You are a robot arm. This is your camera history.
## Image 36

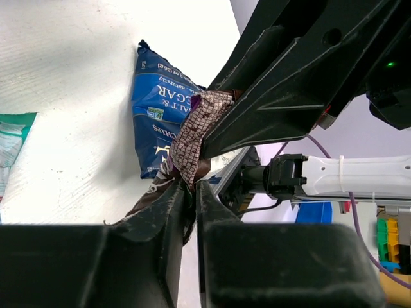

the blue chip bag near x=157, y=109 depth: 13.1 inches
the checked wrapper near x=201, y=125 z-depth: 5.0 inches
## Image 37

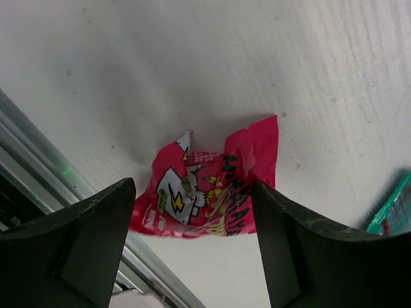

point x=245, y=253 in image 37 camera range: 7.6 inches
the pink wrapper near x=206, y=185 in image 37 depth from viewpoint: 5.6 inches
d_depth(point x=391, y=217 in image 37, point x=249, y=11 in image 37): 1.4 inches
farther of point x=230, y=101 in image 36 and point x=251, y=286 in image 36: point x=230, y=101 in image 36
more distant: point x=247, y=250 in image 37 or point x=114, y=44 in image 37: point x=247, y=250 in image 37
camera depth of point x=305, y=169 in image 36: 18.4 inches
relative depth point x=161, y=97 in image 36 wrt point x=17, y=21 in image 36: 3.7 inches
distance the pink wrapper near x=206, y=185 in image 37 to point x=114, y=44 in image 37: 3.5 inches
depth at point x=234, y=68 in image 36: 5.1 inches
